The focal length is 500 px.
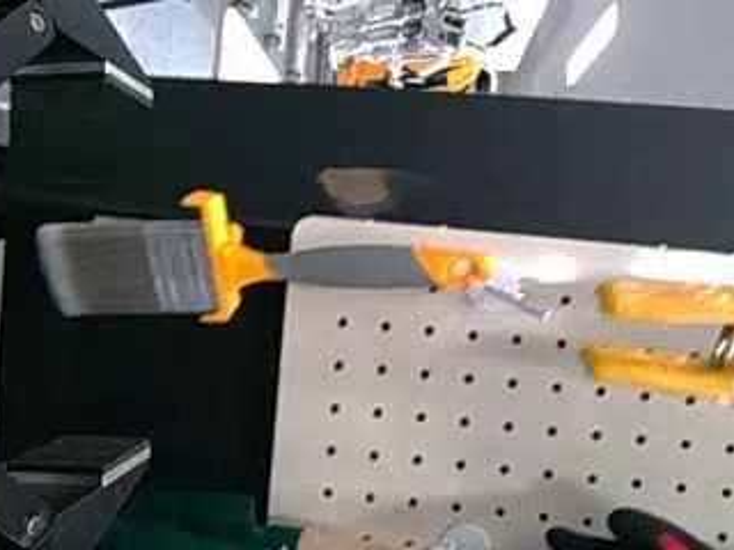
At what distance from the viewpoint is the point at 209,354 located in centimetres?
38.9

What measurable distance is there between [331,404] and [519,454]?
130mm

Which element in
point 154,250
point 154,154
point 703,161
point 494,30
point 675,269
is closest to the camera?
point 154,250

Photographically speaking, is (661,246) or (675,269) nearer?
(675,269)

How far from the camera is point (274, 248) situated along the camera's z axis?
1.133 ft

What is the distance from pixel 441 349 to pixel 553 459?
104 mm

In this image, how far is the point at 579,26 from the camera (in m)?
2.537

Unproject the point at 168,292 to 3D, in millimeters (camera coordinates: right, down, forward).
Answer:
(-106, 9, 268)

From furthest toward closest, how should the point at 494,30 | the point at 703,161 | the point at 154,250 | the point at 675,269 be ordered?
the point at 494,30 → the point at 703,161 → the point at 675,269 → the point at 154,250

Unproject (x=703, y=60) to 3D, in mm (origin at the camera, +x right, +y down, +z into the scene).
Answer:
(1353, -866, 1932)

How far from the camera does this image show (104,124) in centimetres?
40.0

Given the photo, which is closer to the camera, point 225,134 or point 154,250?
point 154,250

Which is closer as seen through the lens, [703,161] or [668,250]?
[668,250]

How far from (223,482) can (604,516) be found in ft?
0.904

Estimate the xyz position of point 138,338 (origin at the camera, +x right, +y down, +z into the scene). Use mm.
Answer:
(-179, 50, 396)

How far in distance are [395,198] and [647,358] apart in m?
0.203

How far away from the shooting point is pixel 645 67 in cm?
201.6

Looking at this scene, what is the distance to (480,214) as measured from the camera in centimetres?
36.7

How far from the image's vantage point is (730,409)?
12.40 inches

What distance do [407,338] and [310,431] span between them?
0.301ft

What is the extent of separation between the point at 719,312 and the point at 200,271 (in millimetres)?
253

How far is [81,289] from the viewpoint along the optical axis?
275 millimetres

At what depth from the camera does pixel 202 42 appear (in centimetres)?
238.9
